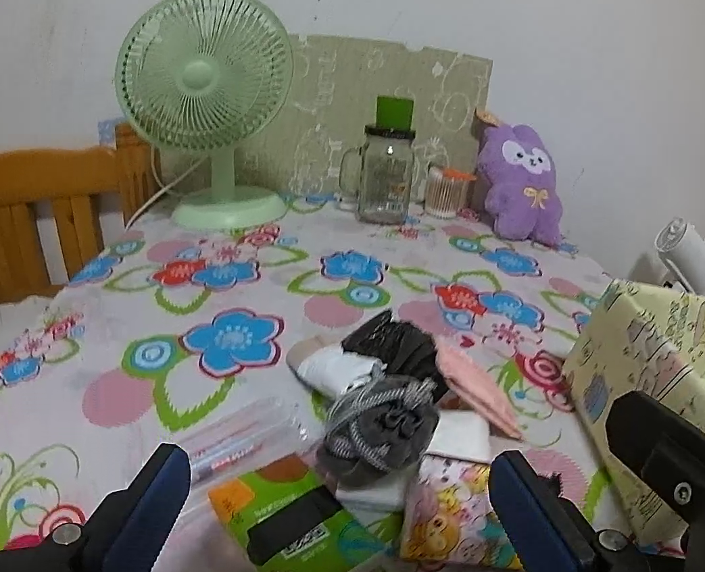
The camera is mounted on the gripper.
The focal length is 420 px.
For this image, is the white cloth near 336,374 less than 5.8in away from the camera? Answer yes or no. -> No.
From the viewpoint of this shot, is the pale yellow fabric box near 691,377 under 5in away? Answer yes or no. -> No.
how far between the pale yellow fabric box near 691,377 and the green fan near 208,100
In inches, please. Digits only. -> 19.8
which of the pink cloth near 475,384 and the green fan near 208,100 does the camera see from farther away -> green fan
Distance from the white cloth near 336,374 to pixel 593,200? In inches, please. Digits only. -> 29.6
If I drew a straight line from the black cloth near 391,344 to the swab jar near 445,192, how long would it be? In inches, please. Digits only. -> 17.4
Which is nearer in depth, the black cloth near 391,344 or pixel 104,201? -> black cloth near 391,344
